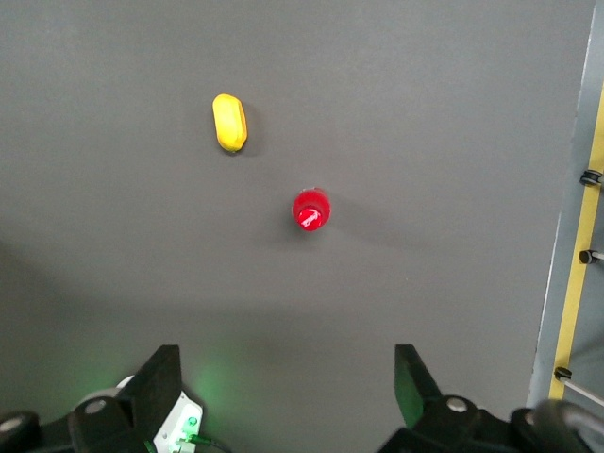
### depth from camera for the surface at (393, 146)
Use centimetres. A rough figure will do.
approx. 57 cm

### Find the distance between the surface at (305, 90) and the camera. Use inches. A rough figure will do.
approx. 22 in

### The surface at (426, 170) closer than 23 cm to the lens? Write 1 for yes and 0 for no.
0

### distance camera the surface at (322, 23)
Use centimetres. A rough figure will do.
approx. 54 cm

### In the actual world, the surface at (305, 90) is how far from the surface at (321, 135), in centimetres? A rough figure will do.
approx. 7 cm

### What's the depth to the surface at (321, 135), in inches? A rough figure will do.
approx. 22 in

